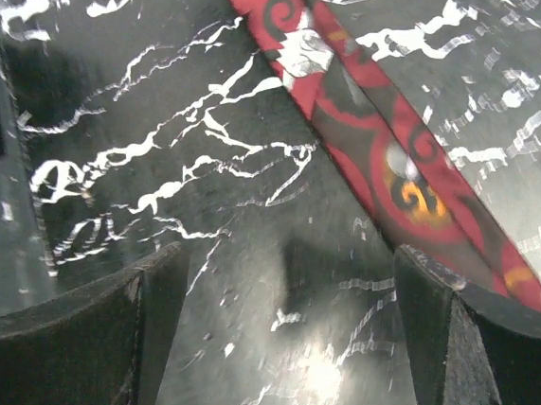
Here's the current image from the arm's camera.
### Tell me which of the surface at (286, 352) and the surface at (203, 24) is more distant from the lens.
the surface at (203, 24)

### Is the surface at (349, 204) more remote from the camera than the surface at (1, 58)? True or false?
false

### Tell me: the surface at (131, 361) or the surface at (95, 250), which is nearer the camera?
the surface at (131, 361)

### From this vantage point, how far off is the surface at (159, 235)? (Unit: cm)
about 24.6 cm

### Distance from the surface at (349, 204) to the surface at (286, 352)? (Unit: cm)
about 8.4 cm

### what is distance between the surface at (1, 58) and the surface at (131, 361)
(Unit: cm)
about 28.6 cm

